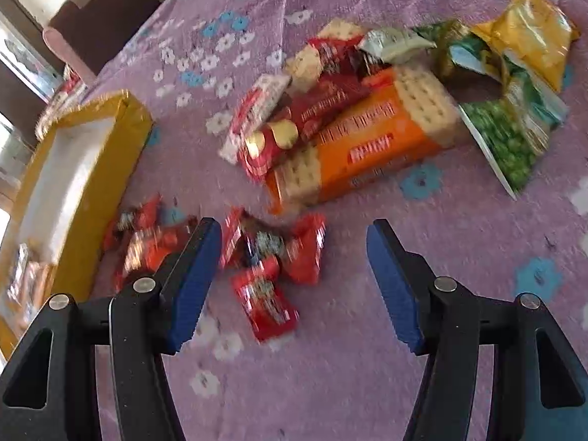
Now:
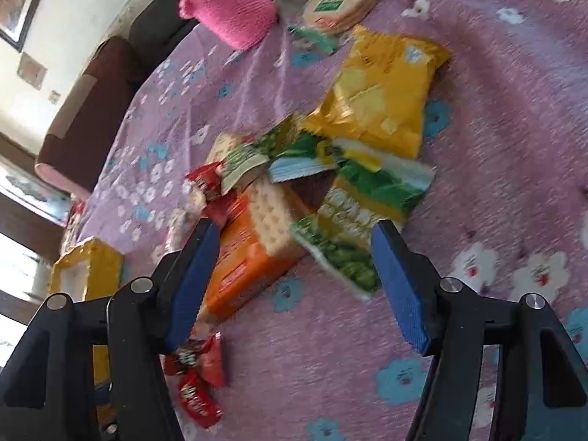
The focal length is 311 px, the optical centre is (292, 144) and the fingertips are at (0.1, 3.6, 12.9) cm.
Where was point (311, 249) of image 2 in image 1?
[476, 135]
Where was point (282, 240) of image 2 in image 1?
[441, 122]
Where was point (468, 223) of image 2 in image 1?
out of view
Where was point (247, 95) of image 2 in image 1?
out of view
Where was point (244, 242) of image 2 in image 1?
[387, 115]
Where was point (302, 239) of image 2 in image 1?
[470, 123]
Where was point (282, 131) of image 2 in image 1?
[444, 29]
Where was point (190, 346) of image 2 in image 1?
[276, 229]
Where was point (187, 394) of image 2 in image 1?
[262, 291]
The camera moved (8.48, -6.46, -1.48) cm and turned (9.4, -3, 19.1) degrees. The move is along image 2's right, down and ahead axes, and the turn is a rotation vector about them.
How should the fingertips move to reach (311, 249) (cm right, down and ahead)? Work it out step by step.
In image 1: (476, 135)
Lens distortion: too large to triangulate
Estimated depth ≈ 14.3 cm
Right of the camera ≈ 0.9 cm
Down from the camera ≈ 5.0 cm
From the fingertips = (right, down, depth) - fingertips = (0.9, 5.0, 14.3) - (0.1, 3.6, 12.9) = (0.8, 1.4, 1.4) cm
Is that point where the fingertips would close? maybe
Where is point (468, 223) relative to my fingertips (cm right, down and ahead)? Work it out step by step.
In image 1: out of view, so can't triangulate
Estimated depth ≈ 11.6 cm
Right of the camera ≈ 7.6 cm
Down from the camera ≈ 3.4 cm
From the fingertips = (right, down, depth) - fingertips = (7.6, 3.4, 11.6) - (0.1, 3.6, 12.9) = (7.5, -0.2, -1.3) cm
Is that point where the fingertips would close? no
